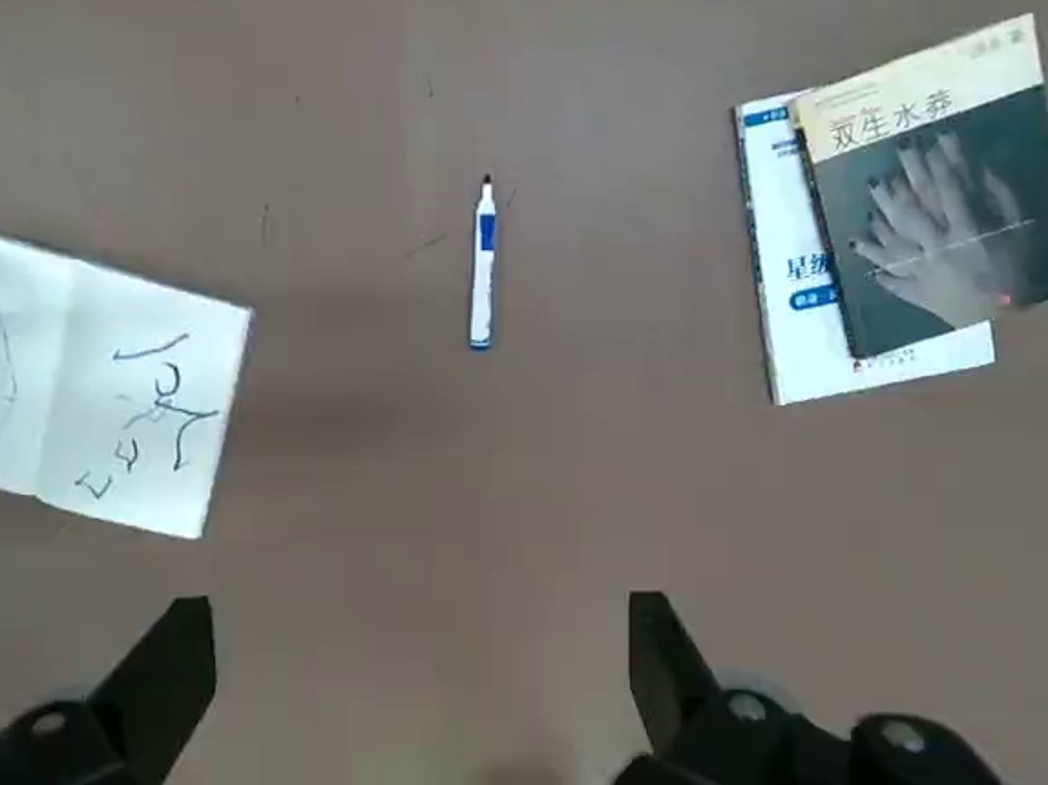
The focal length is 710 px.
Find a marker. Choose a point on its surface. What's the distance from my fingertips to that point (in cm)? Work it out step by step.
Where the fingertips would meet: pixel (427, 597), depth ≈ 15.6 cm
Marker: pixel (481, 265), depth ≈ 55.4 cm
Forward = object depth - fingertip depth = 55.4 - 15.6 = 39.8 cm
Right of the fingertips ≈ 2.0 cm
Down from the fingertips ≈ -12.1 cm
Total distance = sqrt(forward^2 + right^2 + down^2) = sqrt(39.8^2 + 2.0^2 + (-12.1)^2) = 41.6 cm
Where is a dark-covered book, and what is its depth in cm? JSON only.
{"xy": [930, 210], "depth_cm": 52.3}
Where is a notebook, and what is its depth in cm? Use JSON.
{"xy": [64, 375], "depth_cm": 58.0}
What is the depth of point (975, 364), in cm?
56.4
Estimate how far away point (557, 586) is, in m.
0.620
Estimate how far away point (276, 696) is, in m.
0.651
